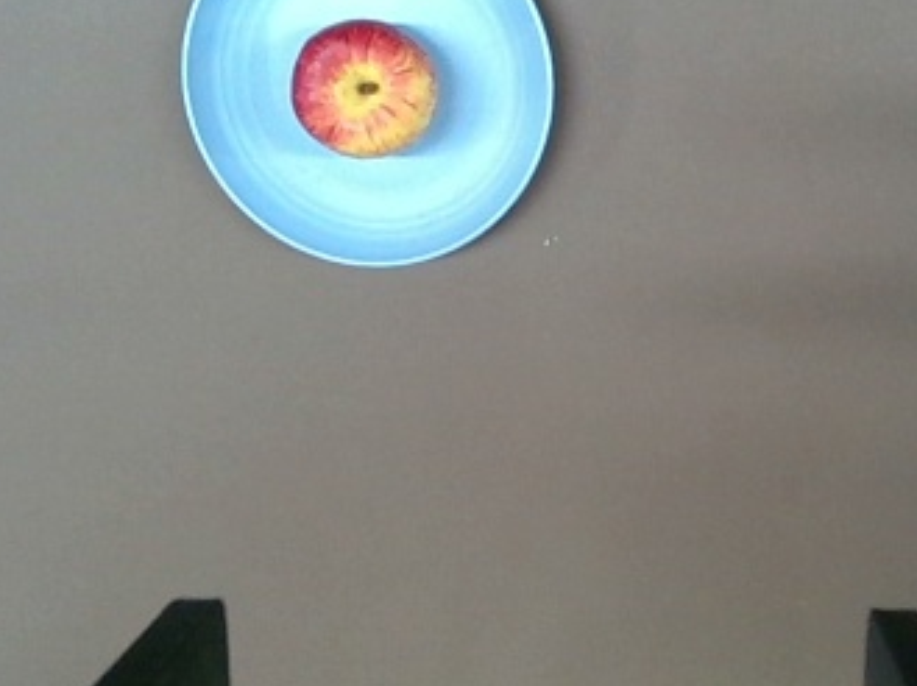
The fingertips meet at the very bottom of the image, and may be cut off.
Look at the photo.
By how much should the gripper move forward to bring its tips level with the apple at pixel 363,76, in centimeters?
37.7 cm

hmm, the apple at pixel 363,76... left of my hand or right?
Left

